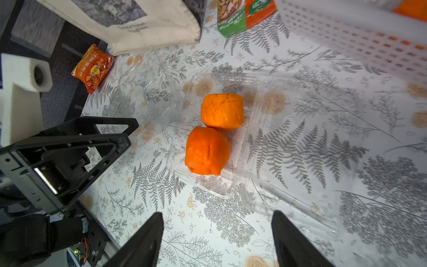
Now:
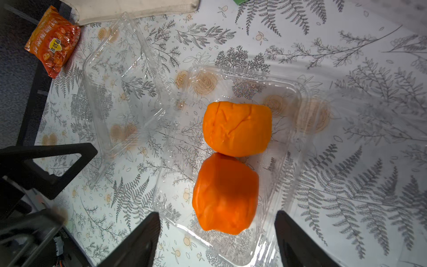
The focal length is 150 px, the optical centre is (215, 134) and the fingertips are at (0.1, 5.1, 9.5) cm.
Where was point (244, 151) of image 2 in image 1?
[224, 122]
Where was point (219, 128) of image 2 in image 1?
[209, 109]
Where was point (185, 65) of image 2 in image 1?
[190, 77]
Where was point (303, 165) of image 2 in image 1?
[270, 135]
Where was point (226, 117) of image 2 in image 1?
[213, 101]
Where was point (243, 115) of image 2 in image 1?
[223, 99]
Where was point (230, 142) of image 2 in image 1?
[215, 117]
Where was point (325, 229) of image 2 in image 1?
[285, 177]
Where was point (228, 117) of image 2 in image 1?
[214, 101]
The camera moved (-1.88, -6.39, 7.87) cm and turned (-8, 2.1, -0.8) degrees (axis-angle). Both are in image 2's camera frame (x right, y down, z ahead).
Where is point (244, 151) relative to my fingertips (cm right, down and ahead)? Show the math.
Match in image 1: (224, 122)
Lens distortion: small
Corrected for the turn = (224, 122) rotated by (8, -2.1, 0.8) degrees = (219, 101)
Parallax in y = 101 − 151 = -50 px
Pixels from centre = 101 − 134 = -33 px
Depth = (focal length × move down − pixels from centre × move ahead) ÷ parallax = (150 × (-6.39) − (-33) × 7.87) ÷ (-50) = (-958.5 − (-259.71)) ÷ (-50) = -698.79 ÷ (-50) = 14.0 cm
Right of the camera = (x − centre x) × depth ÷ focal length = (244 − 215) × 14.0 ÷ 150 = 2.7 cm
Down from the camera = (y − centre y) × depth ÷ focal length = (151 − 134) × 14.0 ÷ 150 = 1.6 cm
From the fingertips = (right, down, depth) − fingertips = (2.7, 1.6, 14.0) − (0.1, 5.1, 9.5) = (2.6, -3.5, 4.5) cm
Between the fingers? no
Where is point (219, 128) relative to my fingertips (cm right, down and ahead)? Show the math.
Match in image 1: (209, 109)
Lens distortion: small
Corrected for the turn = (209, 109) rotated by (8, -2.1, 0.8) degrees = (204, 87)
Parallax in y = 87 − 128 = -41 px
Pixels from centre = 87 − 134 = -47 px
Depth = (focal length × move down − pixels from centre × move ahead) ÷ parallax = (150 × (-6.39) − (-47) × 7.87) ÷ (-41) = (-958.5 − (-369.89)) ÷ (-41) = -588.61 ÷ (-41) = 14.4 cm
Right of the camera = (x − centre x) × depth ÷ focal length = (219 − 215) × 14.4 ÷ 150 = 0.4 cm
Down from the camera = (y − centre y) × depth ÷ focal length = (128 − 134) × 14.4 ÷ 150 = -0.6 cm
From the fingertips = (right, down, depth) − fingertips = (0.4, -0.6, 14.4) − (0.1, 5.1, 9.5) = (0.3, -5.7, 4.9) cm
Between the fingers? no
